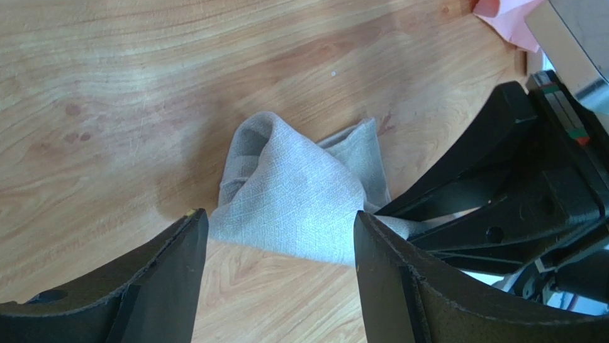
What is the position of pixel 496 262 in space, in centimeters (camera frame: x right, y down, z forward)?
(10.2, 4.8, 22.2)

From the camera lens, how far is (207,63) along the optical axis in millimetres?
191

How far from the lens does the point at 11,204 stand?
144mm

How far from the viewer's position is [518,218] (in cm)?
18.4

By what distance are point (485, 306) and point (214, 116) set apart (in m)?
0.15

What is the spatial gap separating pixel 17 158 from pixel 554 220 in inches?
8.21

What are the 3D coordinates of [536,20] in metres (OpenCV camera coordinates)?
(0.079, -0.052, 0.143)

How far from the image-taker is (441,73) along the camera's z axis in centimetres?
32.6

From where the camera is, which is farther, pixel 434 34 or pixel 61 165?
pixel 434 34

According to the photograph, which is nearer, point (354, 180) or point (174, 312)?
point (174, 312)

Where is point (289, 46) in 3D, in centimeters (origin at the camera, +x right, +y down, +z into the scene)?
(-0.9, -6.8, 22.2)

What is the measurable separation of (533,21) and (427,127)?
179mm

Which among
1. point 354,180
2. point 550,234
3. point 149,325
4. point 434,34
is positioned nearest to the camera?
point 149,325

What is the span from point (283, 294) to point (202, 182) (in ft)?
0.29

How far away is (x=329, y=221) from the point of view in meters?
0.20

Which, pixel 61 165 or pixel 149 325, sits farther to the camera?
pixel 61 165

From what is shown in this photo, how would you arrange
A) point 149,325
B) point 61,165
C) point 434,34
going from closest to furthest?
point 149,325, point 61,165, point 434,34

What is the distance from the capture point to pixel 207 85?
0.631ft

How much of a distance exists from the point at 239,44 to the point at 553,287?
505mm

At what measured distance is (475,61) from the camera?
0.36 m

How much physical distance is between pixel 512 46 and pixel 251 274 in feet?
1.12

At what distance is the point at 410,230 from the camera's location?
9.27 inches

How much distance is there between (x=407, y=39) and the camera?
0.29 meters
